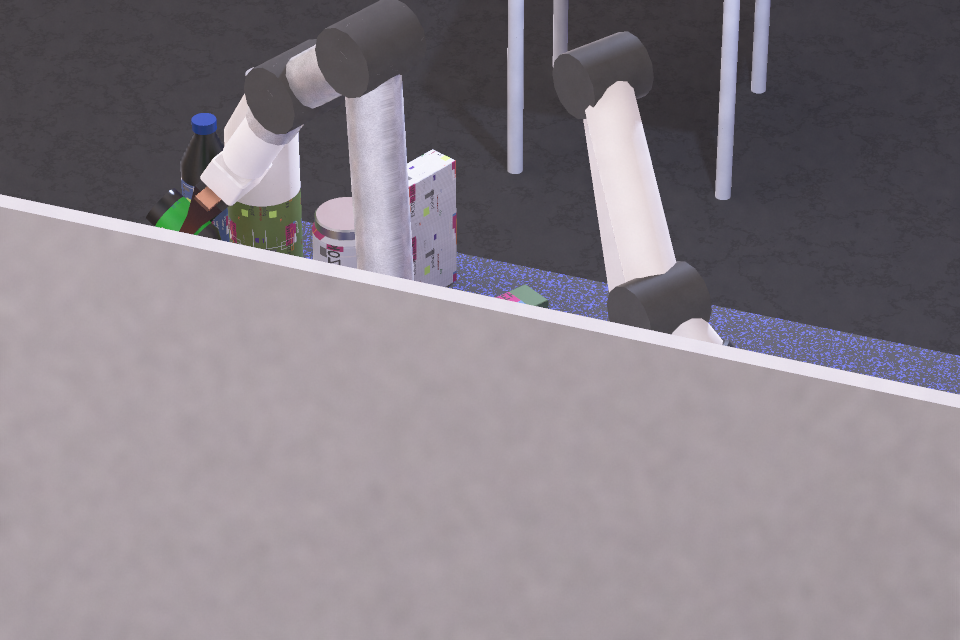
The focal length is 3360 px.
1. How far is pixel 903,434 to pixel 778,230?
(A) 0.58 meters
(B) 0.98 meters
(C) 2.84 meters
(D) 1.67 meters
(C)
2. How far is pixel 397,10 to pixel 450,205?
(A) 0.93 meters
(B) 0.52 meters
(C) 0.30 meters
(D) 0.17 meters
(B)
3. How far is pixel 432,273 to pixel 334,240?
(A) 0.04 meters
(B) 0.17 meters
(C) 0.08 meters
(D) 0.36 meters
(B)
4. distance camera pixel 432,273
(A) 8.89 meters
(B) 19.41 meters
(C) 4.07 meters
(C)
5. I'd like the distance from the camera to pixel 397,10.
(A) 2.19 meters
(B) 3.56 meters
(B)
